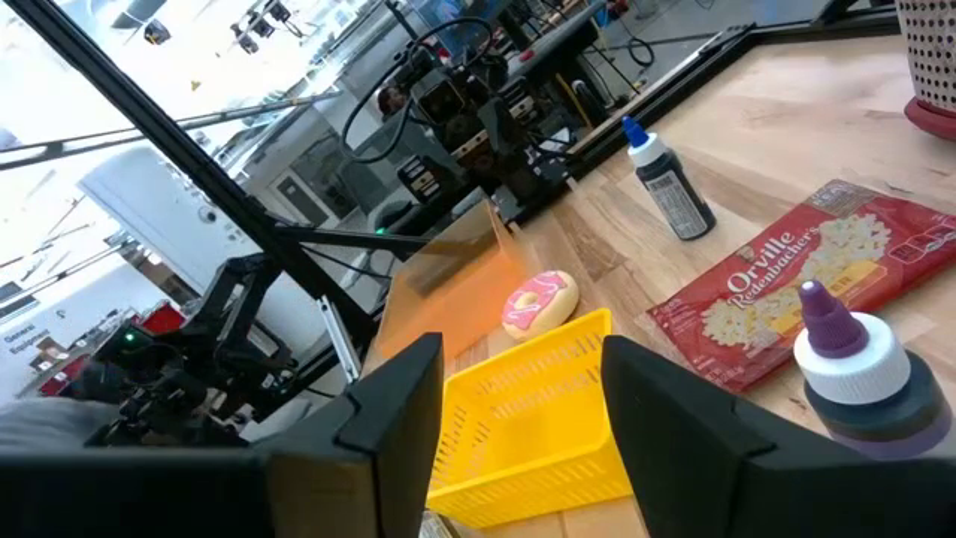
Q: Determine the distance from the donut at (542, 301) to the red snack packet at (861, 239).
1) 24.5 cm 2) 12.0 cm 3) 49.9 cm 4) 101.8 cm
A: 1
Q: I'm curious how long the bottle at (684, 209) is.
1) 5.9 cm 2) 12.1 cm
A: 2
